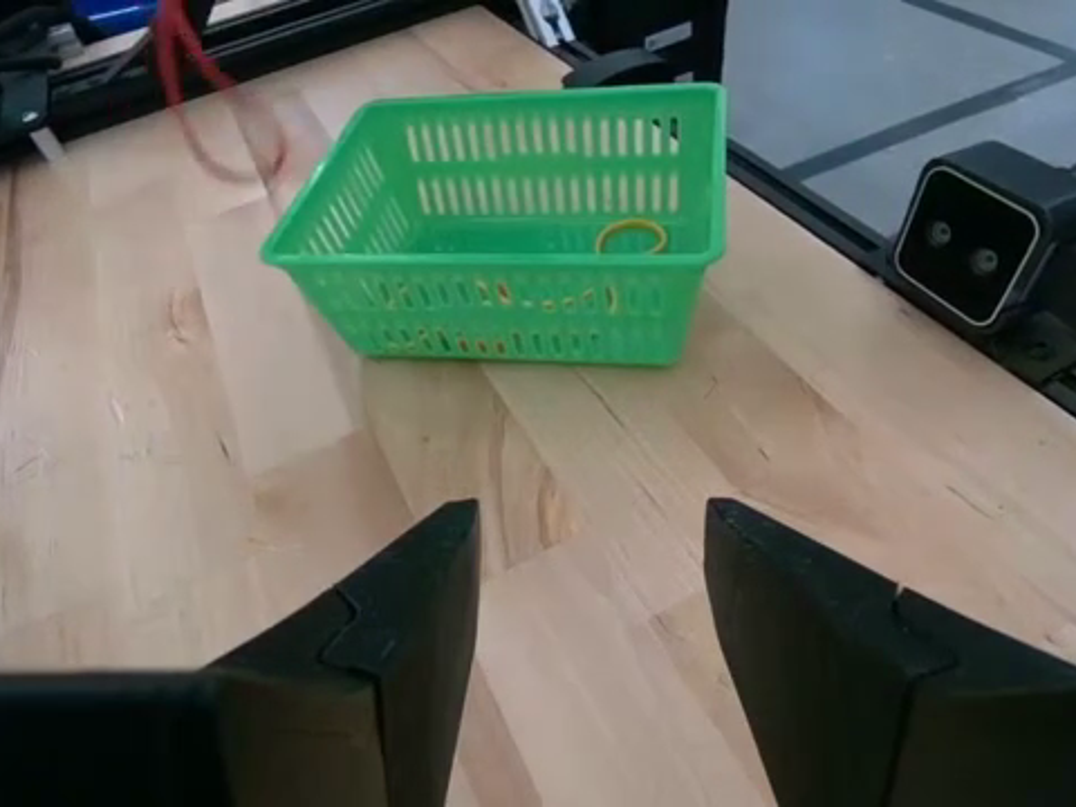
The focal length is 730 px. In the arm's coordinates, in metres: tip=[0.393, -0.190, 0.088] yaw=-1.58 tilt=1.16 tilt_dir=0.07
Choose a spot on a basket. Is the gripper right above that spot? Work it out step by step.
Basket: at (503, 211)
Going straight down, the gripper lands at: (646, 770)
Error right in the picture: about -0.035 m
Error up in the picture: about 0.231 m
Picture right, in the arm's axes = (cos(yaw), sin(yaw)) = (cos(-1.58), sin(-1.58)) = (-0.009, -1.000)
Picture up, in the arm's axes = (-sin(yaw), cos(yaw)) = (1.000, -0.009)
Move = error right * picture right + error up * picture up = -0.035 * (-0.009, -1.000) + 0.231 * (1.000, -0.009) = (0.231, 0.033) m
New position = tip + move = (0.393, -0.190) + (0.231, 0.033) = (0.624, -0.157) m
Distance to move = sqrt(0.231^2 + 0.033^2) = 0.233 m
Lined up (within 0.02 m)? 0.233 >= 0.02, so no
